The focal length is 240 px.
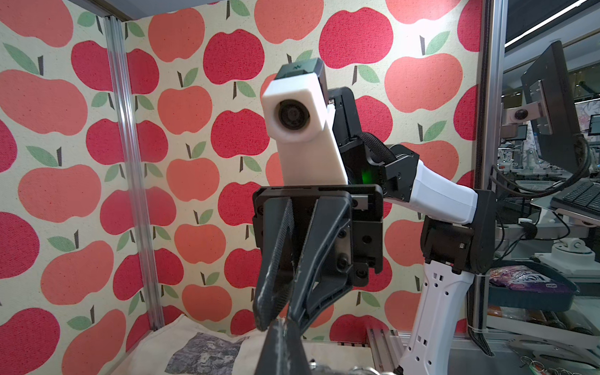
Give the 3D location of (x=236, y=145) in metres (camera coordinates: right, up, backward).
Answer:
(-0.199, 0.119, -0.729)

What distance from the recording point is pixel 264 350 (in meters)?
0.074

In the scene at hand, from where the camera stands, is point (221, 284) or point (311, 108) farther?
point (221, 284)

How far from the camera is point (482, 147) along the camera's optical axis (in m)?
0.647

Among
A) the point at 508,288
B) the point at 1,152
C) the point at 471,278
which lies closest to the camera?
the point at 471,278

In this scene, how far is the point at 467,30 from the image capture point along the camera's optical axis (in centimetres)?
63.8

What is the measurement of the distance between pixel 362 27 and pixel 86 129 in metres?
0.794

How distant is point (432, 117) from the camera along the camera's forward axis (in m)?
0.670

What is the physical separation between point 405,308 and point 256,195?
72.7 cm

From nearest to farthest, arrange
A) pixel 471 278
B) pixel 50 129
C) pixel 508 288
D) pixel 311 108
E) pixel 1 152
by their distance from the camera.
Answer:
1. pixel 311 108
2. pixel 471 278
3. pixel 1 152
4. pixel 50 129
5. pixel 508 288

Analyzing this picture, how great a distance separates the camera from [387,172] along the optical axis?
268 mm

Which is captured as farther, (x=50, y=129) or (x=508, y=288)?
(x=508, y=288)

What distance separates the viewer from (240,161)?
0.734 metres

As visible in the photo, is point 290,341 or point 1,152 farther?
point 1,152

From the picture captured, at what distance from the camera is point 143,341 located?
579mm

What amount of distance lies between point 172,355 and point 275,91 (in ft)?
2.220

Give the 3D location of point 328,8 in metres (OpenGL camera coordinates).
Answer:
(0.073, 0.441, -0.656)

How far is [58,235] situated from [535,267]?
1346mm

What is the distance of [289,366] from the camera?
6.8cm

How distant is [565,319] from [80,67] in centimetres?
148.7

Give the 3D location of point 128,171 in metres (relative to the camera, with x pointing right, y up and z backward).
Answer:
(-0.566, 0.049, -0.753)

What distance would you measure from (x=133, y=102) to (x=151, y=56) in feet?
0.479

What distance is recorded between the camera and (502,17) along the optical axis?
1.988ft
